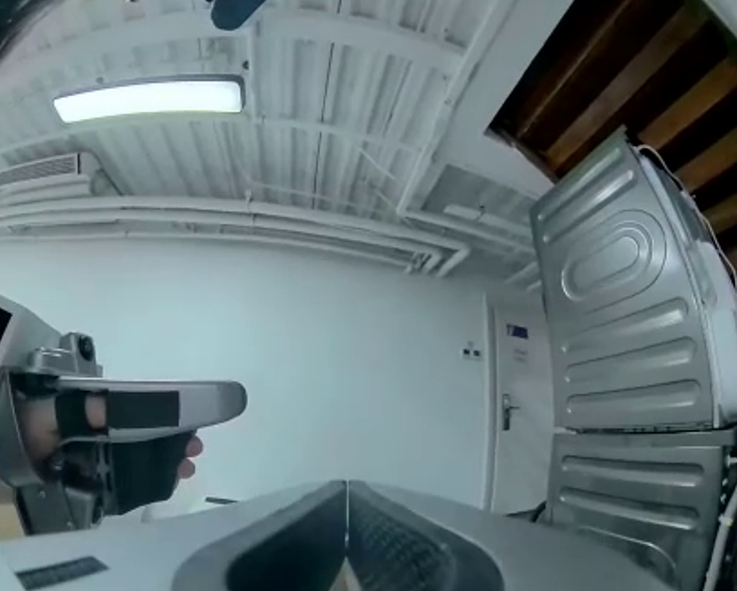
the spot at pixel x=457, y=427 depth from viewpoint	200 centimetres
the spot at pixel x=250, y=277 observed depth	210 centimetres
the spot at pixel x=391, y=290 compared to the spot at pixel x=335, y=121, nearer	the spot at pixel x=335, y=121
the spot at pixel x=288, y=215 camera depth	195 centimetres
